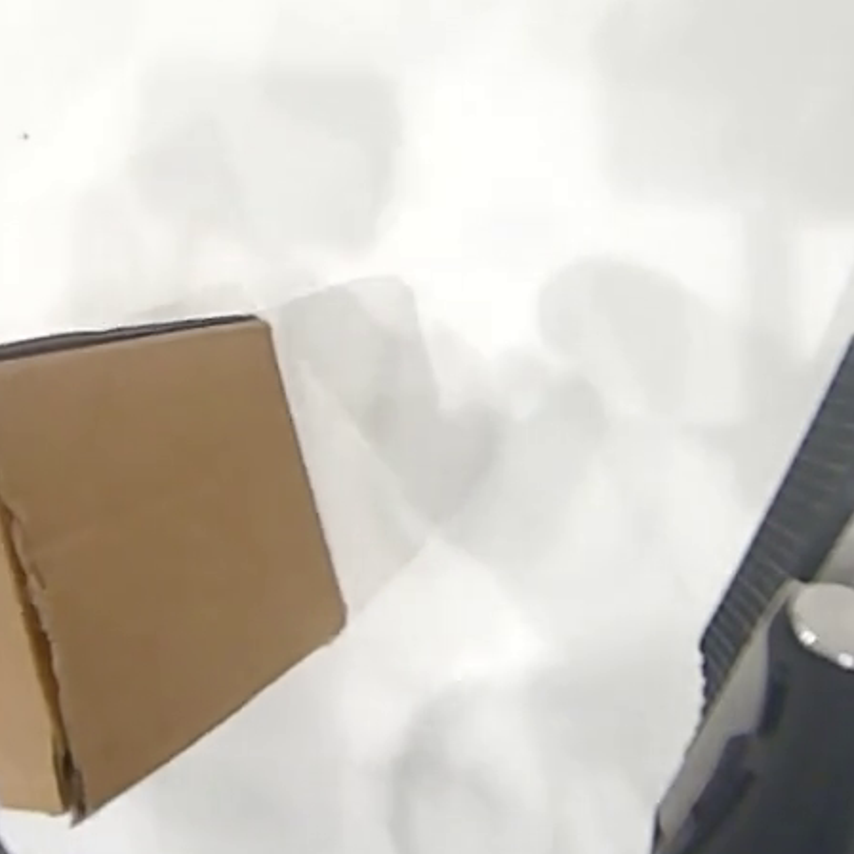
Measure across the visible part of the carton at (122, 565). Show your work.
Real span ≈ 8.3 cm
Opposite edges: (57, 335), (176, 755)
Apparent span = √((176 − 57)² + (755 − 335)²) = 437 px
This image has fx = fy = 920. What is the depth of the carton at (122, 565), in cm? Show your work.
Distance = focal length × real span / apparent span = 920 × 8.3 / 437 = 17.5 cm
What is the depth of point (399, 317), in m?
0.197
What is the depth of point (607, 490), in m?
0.176
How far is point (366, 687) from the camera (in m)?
0.218
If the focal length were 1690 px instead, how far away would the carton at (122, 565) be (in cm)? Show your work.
Distance = focal length × real span / apparent span = 1690 × 8.3 / 437 = 32.1 cm
